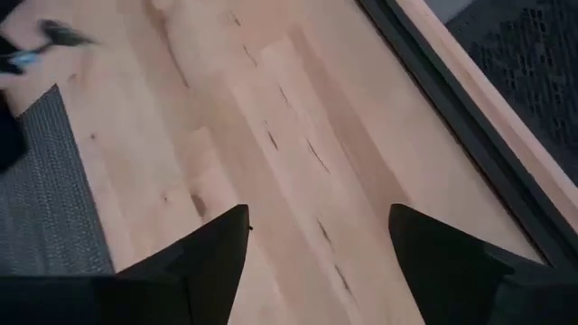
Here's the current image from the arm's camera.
### How far are the spot at pixel (80, 167) and the spot at pixel (53, 129) from each other? [cm] A rough figure will do.
The real-world distance between the spot at pixel (80, 167) and the spot at pixel (53, 129) is approximately 8 centimetres.

### How far would I have to move to get from the spot at pixel (412, 282) to the spot at pixel (356, 222) in a straight line? [cm] A rough figure will do.
The spot at pixel (412, 282) and the spot at pixel (356, 222) sit about 15 centimetres from each other.

### Answer this for the image: the spot at pixel (412, 282) closer to the camera than the spot at pixel (230, 59)?
Yes

### Which one is more distant from the lens: the spot at pixel (53, 129) or the spot at pixel (320, 256)?
Between the spot at pixel (53, 129) and the spot at pixel (320, 256), the greater distance from the camera belongs to the spot at pixel (53, 129).

### So how far away from us is the spot at pixel (356, 222) in this picture? [cm] A rough figure will do.
The distance from the camera to the spot at pixel (356, 222) is 24 centimetres.

### Length of the straight line joining the spot at pixel (320, 256) and the spot at pixel (230, 59)? [cm] A rough figure will do.
The vector from the spot at pixel (320, 256) to the spot at pixel (230, 59) has a length of 21 centimetres.

### How far away does the spot at pixel (80, 167) sit from the point where this was shot? [cm] A rough figure will do.
The photo places the spot at pixel (80, 167) at a depth of 35 centimetres.

### Does the spot at pixel (72, 99) fall at a range of less than 10 centimetres from the camera?
No

